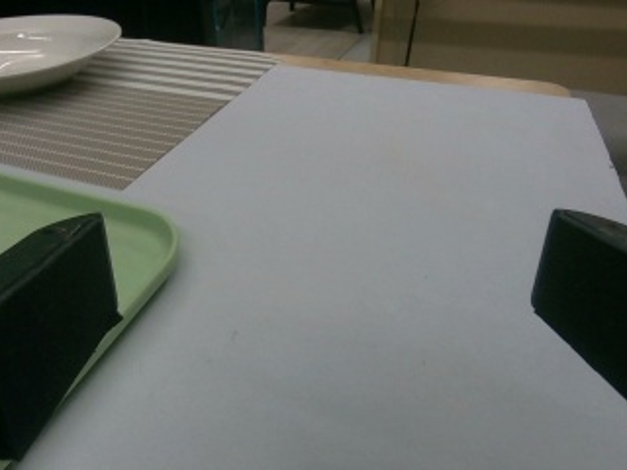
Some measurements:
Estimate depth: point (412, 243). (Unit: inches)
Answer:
Roughly 9.0 in from the viewpoint.
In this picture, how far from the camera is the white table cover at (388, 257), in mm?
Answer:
The white table cover at (388, 257) sits about 220 mm away.
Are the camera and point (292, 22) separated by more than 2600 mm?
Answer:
yep
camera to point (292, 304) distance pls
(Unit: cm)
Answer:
That's 19.5 cm.
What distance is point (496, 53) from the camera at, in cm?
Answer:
Point (496, 53) sits about 139.2 cm away.
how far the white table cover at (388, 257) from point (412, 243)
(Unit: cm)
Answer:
Best guess: 1.8 cm.
